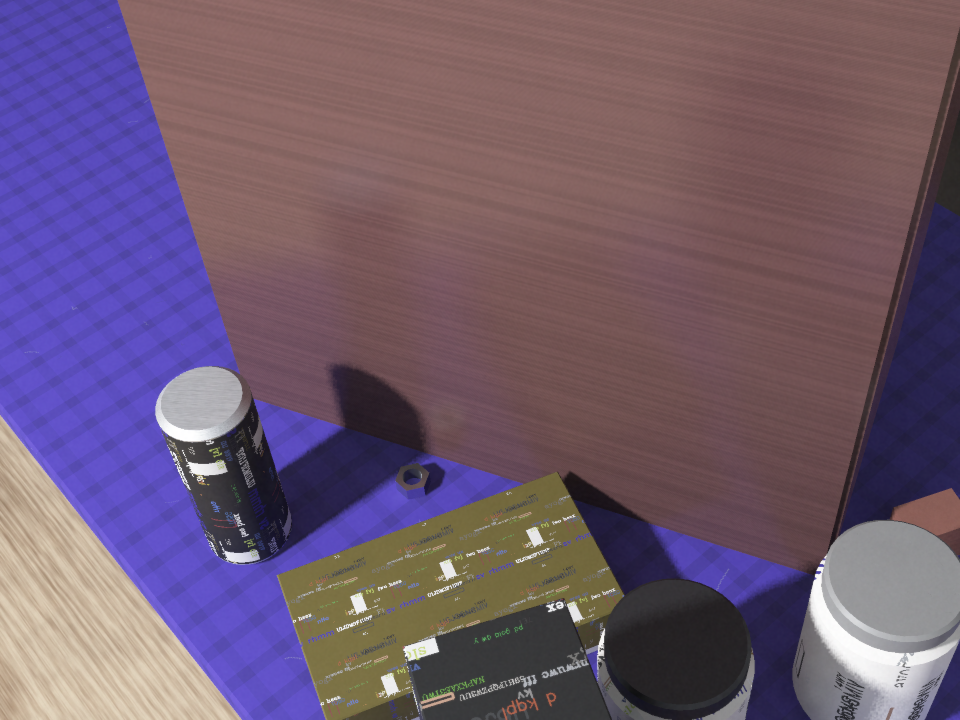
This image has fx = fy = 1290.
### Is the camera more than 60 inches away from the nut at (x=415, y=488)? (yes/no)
No

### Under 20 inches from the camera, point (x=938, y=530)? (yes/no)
No

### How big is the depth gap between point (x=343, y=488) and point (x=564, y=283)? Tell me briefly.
The front-to-back separation from point (x=564, y=283) back to point (x=343, y=488) is 6.5 inches.

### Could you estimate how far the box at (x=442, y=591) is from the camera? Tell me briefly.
The box at (x=442, y=591) has a depth from the camera of 28.7 inches.

